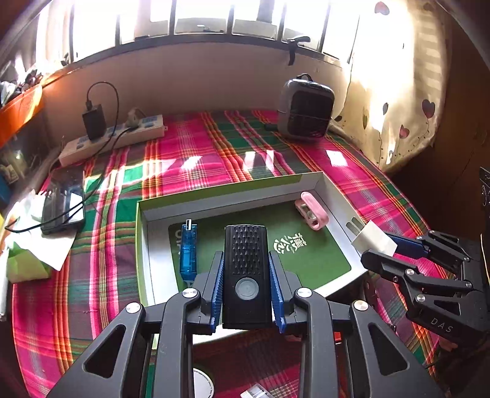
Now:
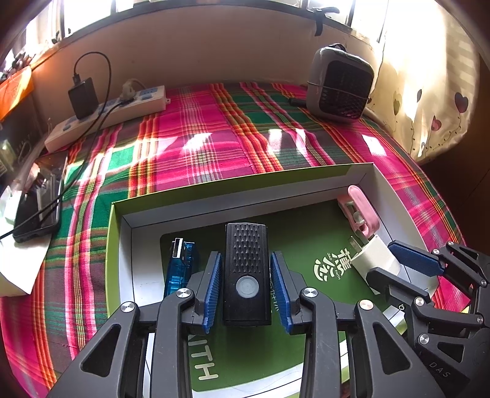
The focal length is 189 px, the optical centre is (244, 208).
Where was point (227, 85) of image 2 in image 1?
[213, 114]
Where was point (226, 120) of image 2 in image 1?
[213, 145]
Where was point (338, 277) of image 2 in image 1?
[292, 251]
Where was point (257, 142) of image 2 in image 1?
[235, 162]
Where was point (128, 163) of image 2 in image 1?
[139, 178]
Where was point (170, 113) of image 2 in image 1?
[168, 139]
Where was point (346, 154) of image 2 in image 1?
[307, 167]
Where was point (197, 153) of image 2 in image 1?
[192, 171]
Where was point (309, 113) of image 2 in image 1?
[280, 135]
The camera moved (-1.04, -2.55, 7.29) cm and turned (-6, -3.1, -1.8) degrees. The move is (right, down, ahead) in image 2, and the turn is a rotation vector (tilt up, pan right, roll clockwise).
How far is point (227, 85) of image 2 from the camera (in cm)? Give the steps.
Same point in image 1: (213, 114)
Lens distortion: too large to triangulate
Depth ≈ 34.1 cm
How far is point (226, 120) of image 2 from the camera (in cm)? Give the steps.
Same point in image 1: (213, 145)
Lens distortion: too large to triangulate
Depth ≈ 24.7 cm
